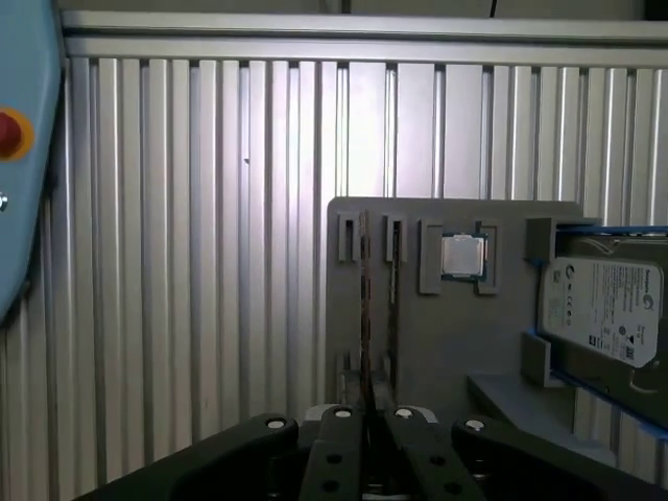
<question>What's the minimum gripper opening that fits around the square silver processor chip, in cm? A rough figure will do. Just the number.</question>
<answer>3</answer>
